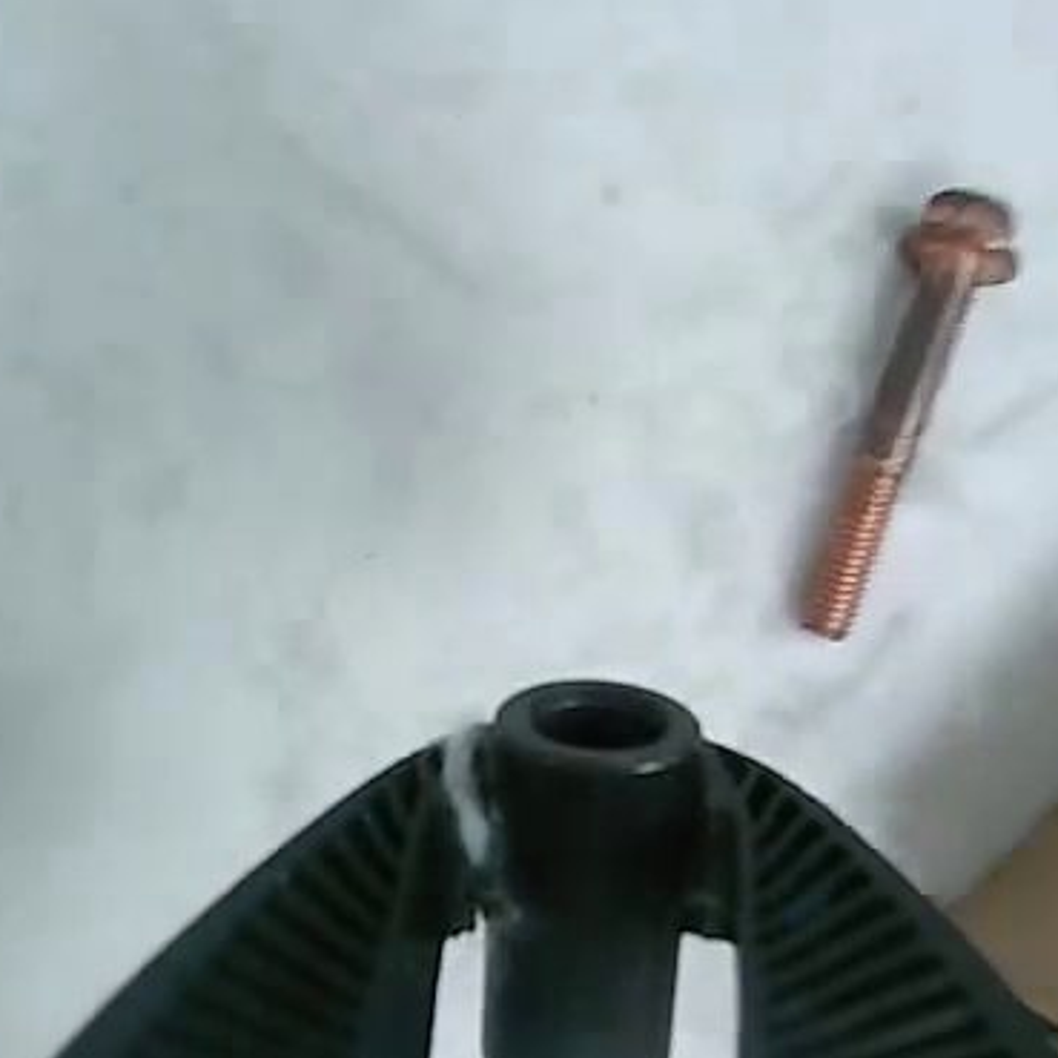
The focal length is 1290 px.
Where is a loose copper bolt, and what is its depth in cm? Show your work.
Position in the image: (901, 414)
Endpoints: (795, 609), (986, 196)
Size in the image = sqrt((986 - 795)**2 + (609 - 196)**2) = 455 px
Actual size ~ 6.9 cm
Depth = focal length * actual size / size in the image = 1290 * 6.9 / 455 = 19.6 cm
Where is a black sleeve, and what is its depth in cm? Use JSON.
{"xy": [594, 890], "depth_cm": 11.7}
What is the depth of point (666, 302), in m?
0.195
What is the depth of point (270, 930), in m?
0.100
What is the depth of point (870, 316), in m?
0.201
